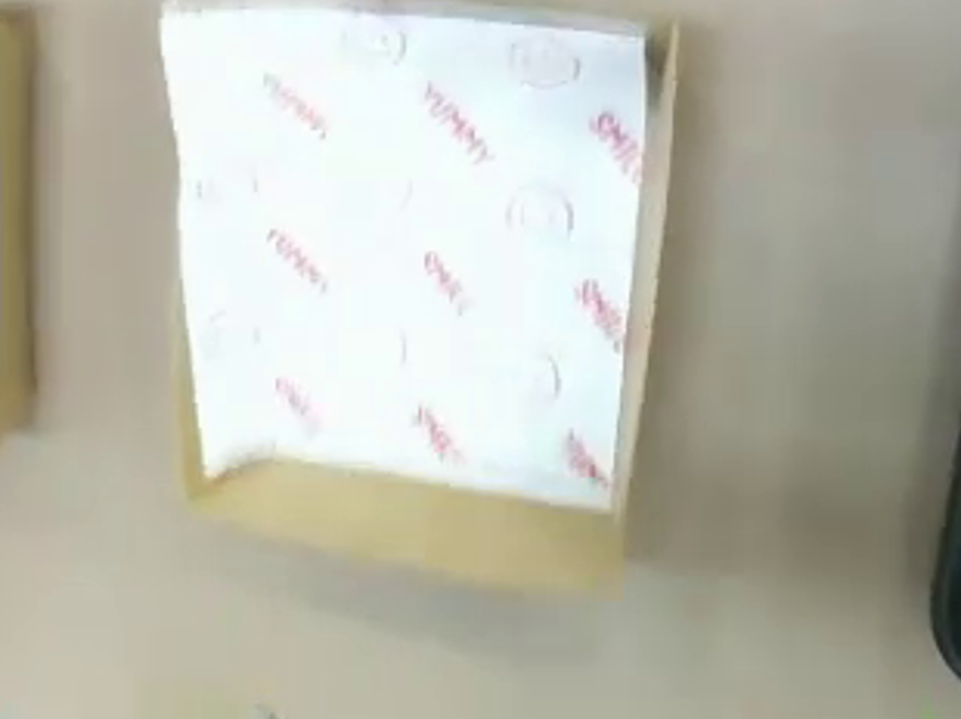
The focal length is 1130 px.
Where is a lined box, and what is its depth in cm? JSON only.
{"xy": [423, 277], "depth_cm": 30.1}
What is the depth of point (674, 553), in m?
0.30
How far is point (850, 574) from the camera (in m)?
0.29
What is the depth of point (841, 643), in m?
0.29
